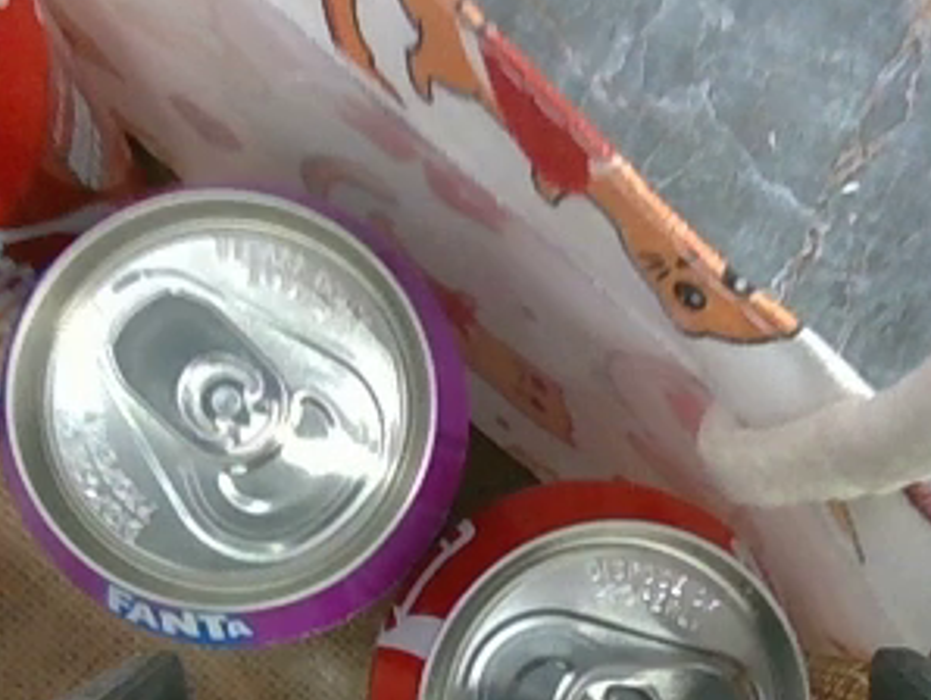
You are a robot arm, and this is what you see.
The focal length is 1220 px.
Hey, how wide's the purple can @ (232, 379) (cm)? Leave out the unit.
5.8
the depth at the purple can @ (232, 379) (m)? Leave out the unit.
0.155
